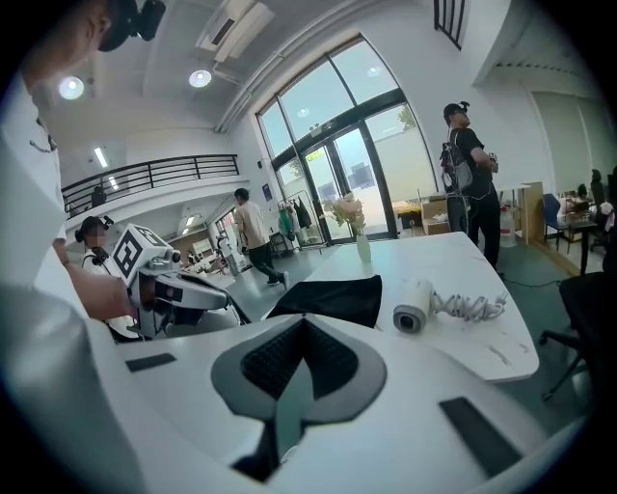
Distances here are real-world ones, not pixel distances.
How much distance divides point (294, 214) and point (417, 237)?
10.232 ft

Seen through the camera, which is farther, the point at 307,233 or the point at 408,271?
the point at 307,233

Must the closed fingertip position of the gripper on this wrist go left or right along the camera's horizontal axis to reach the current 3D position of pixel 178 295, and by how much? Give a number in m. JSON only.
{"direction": "left", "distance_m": 0.155}

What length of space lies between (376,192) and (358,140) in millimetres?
1138

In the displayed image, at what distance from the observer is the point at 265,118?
337.7 centimetres

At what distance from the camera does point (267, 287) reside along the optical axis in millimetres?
2726

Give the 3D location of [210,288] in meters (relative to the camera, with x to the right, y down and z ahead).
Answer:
(-0.134, 0.065, 0.178)

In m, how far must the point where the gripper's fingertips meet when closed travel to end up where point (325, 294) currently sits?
0.396

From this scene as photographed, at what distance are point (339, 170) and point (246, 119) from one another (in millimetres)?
3199

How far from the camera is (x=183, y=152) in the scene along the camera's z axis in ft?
8.982

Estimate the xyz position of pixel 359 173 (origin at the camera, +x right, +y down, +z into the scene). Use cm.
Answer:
(109.8, -144.6, 276.1)

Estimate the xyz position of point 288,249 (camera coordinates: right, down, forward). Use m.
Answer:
(-0.499, 0.188, 4.123)

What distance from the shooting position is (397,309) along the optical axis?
0.251 meters

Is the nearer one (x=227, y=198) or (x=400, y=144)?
(x=400, y=144)

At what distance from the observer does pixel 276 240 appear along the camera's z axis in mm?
4141

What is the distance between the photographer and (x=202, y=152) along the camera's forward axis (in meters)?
3.159

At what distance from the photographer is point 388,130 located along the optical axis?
84.41 inches

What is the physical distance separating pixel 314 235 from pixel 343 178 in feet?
5.346

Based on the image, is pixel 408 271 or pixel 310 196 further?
pixel 310 196

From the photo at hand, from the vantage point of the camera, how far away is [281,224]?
378.1cm

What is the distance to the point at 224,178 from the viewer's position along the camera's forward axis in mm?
3643

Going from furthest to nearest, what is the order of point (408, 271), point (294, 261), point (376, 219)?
point (294, 261) → point (376, 219) → point (408, 271)

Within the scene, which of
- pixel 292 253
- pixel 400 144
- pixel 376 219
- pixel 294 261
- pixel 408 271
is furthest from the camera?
pixel 292 253

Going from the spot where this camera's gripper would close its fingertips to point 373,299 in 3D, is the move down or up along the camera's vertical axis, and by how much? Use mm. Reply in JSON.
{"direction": "down", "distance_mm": 103}

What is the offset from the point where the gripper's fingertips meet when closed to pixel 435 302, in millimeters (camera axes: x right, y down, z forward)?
(277, 72, 127)

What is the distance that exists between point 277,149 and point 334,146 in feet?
5.538

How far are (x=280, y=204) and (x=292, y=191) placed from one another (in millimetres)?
489
